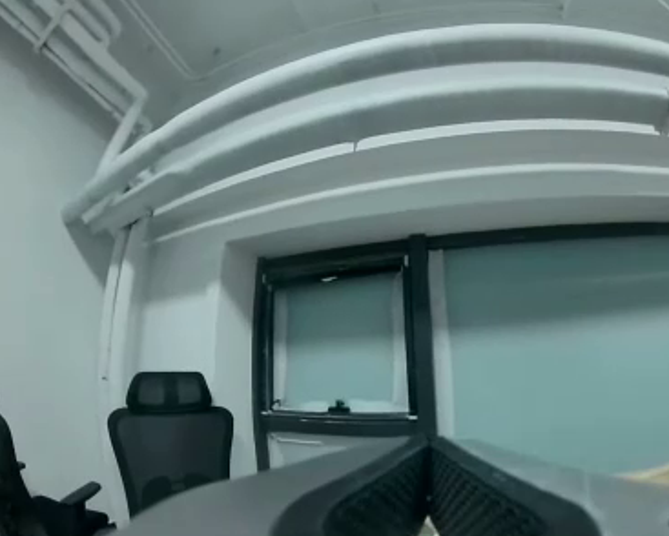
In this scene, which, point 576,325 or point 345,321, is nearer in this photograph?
point 576,325

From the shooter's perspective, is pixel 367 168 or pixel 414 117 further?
pixel 367 168

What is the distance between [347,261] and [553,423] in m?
1.29

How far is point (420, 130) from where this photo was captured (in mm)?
982

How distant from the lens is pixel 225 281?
1429 millimetres

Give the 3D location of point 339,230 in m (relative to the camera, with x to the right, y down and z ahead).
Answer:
(0.022, -0.172, 1.300)

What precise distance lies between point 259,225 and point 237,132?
1.426 ft

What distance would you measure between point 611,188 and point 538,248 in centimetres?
45.6

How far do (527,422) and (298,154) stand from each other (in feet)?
4.96

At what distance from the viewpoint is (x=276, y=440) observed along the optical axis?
1.38 metres

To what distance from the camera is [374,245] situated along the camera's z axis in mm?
1405

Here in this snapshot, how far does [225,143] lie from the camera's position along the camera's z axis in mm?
1151

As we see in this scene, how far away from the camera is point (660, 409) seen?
1.876 feet

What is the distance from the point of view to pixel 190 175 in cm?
125.5

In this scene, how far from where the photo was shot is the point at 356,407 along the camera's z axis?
4.169 feet

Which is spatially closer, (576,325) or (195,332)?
(576,325)

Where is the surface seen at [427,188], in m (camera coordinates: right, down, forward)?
(0.362, -0.334, 1.070)

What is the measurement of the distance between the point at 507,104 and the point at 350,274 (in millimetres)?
1018

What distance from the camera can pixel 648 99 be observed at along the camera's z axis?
0.47m

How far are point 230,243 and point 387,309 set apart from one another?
0.86 meters

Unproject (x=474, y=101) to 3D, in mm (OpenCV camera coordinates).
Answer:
(411, -564, 756)
